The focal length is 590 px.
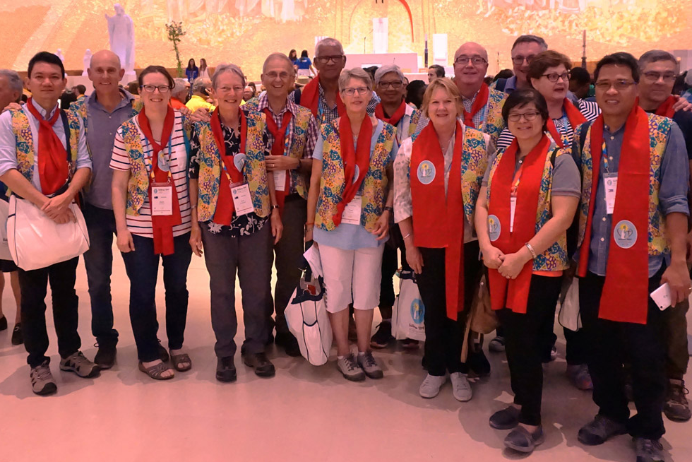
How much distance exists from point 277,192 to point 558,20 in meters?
19.1

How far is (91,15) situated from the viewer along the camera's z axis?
2208 centimetres

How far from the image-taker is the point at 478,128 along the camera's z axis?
3363 millimetres

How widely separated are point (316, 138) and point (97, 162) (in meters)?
1.34

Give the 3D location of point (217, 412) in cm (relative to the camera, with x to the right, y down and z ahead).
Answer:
(-72, 101, 325)

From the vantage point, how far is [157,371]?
3.64m

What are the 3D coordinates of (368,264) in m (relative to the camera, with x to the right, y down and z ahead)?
(0.14, 0.20, 3.48)

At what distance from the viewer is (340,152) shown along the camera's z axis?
3.37 meters

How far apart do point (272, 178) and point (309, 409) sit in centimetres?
137

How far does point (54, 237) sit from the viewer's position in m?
3.31

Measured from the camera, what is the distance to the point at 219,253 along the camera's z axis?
11.5 feet

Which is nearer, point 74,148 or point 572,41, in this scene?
point 74,148

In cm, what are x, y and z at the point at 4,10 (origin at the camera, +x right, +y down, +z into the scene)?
(-1273, -823, 2183)

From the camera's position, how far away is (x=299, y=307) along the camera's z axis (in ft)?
11.6

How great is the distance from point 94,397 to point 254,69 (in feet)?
64.5

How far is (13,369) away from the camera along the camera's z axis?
3831 millimetres

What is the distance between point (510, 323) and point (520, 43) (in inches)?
73.6

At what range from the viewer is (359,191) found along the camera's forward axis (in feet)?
11.2

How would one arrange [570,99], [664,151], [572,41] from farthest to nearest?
[572,41]
[570,99]
[664,151]

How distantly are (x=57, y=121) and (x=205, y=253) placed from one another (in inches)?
45.1

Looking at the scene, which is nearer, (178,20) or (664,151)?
(664,151)

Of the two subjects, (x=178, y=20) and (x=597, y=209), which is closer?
(x=597, y=209)

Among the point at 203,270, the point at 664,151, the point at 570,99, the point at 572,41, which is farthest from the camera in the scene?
the point at 572,41
